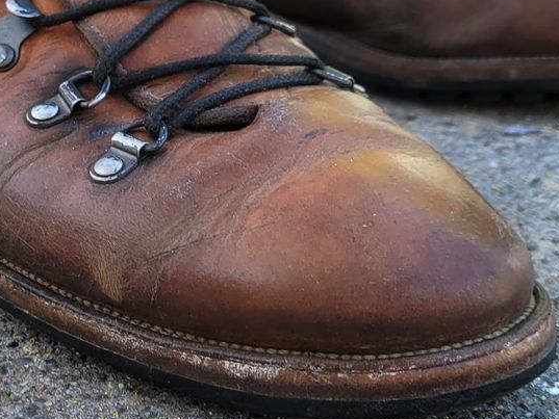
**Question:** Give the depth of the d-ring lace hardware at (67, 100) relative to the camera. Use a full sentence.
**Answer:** Measured from the camera, the d-ring lace hardware at (67, 100) is 500 mm away.

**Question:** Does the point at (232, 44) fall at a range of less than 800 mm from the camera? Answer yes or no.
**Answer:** yes

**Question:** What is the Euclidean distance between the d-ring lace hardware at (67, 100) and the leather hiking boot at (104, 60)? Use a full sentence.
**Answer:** The real-world distance between the d-ring lace hardware at (67, 100) and the leather hiking boot at (104, 60) is approximately 14 mm.

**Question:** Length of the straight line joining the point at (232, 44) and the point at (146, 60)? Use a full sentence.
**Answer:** The distance of the point at (232, 44) from the point at (146, 60) is about 23 mm.

